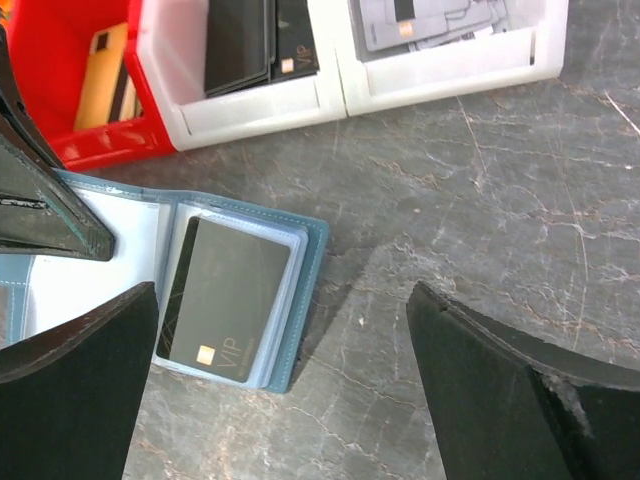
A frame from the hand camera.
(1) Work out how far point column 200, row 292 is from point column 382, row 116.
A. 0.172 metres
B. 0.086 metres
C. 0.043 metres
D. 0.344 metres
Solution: A
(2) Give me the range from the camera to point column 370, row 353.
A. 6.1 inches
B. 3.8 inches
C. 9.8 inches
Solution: C
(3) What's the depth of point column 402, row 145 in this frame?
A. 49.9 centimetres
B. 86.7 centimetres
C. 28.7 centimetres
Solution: C
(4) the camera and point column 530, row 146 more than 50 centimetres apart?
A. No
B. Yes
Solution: A
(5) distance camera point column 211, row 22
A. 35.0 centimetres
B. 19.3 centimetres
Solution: A
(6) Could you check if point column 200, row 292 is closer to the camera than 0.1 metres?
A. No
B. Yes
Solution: A
